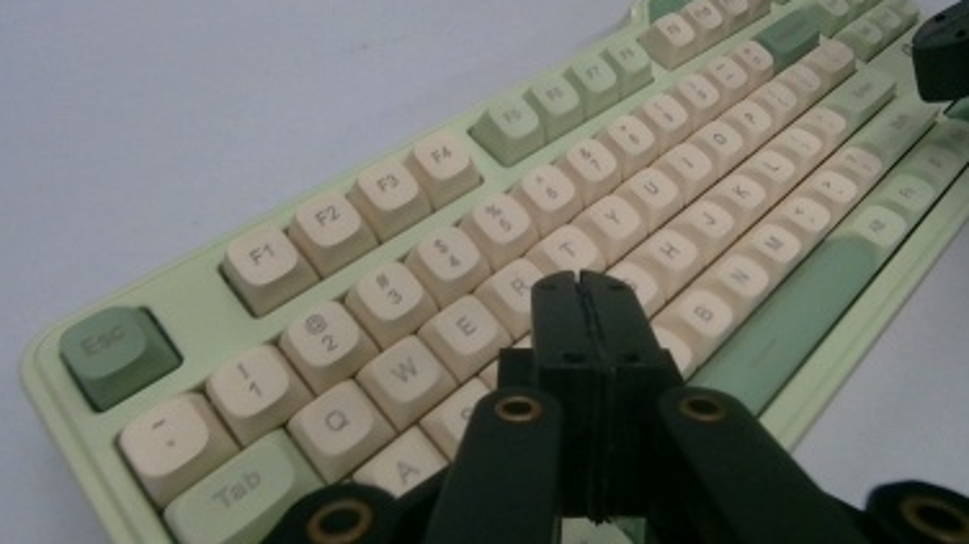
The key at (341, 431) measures 17 mm across.
